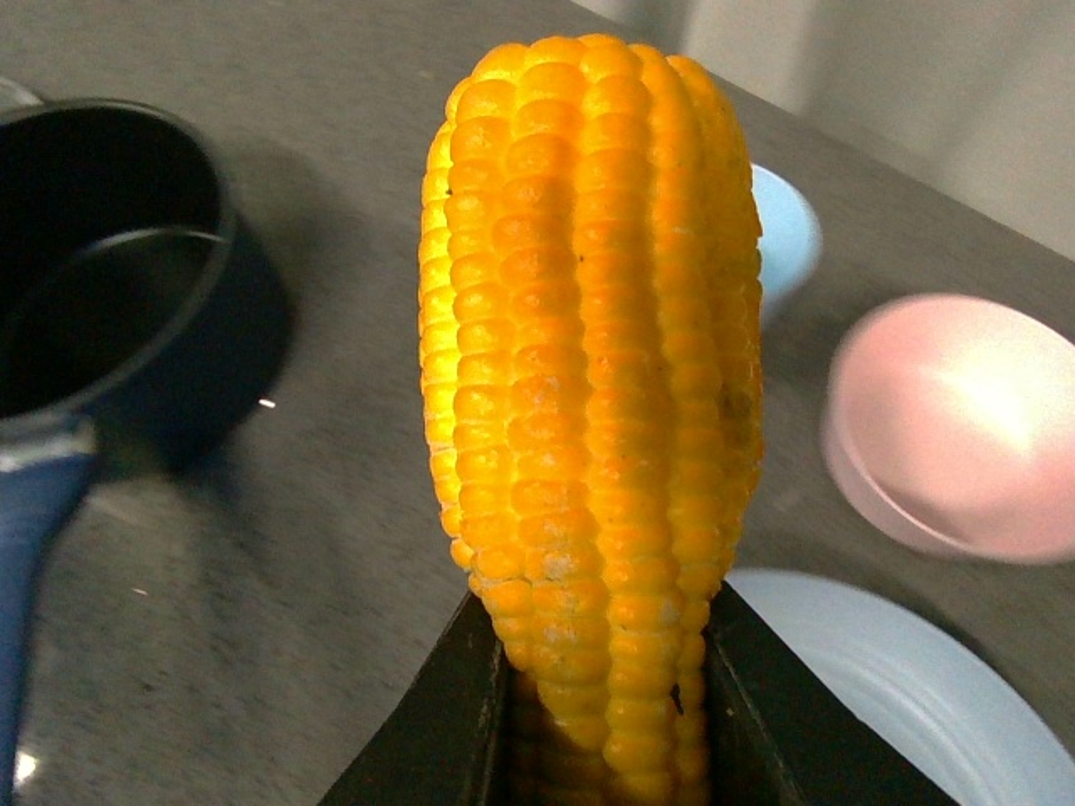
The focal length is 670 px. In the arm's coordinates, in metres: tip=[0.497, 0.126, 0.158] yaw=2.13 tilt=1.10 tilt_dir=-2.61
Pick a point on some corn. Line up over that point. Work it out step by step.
Corn: at (588, 385)
Going straight down, the gripper lands at: (590, 560)
Gap right in the image ~ -0.004 m
Gap up in the image ~ 0.006 m
Image right, in the arm's axes = (cos(yaw), sin(yaw)) = (cos(2.13), sin(2.13)) = (-0.531, 0.848)
Image up, in the arm's axes = (-sin(yaw), cos(yaw)) = (-0.848, -0.531)
Move = gap right * image right + gap up * image up = -0.004 * (-0.531, 0.848) + 0.006 * (-0.848, -0.531) = (-0.003, -0.007) m
New position = tip + move = (0.497, 0.126) + (-0.003, -0.007) = (0.494, 0.119) m
Length of the move = sqrt((-0.003)**2 + (-0.007)**2) = 0.008 m
Lined up already (within 0.02 m)? 0.008 < 0.02, so yes
